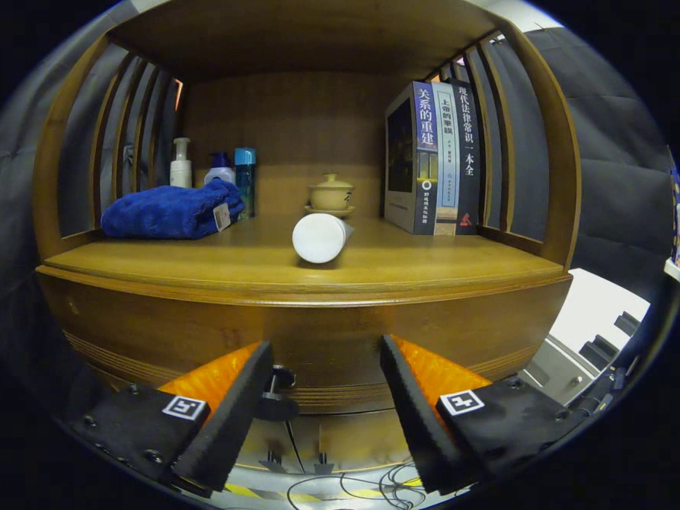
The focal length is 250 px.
Stitching this image onto the right end of a panorama, would the blue towel @ x=163, y=211 sit nearer the stitch line than the far edge? Format: JSON
=> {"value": "yes"}
If the blue towel @ x=163, y=211 were pushed to the right in the image, would it end up nearer the photo's centre? Format: JSON
=> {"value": "yes"}
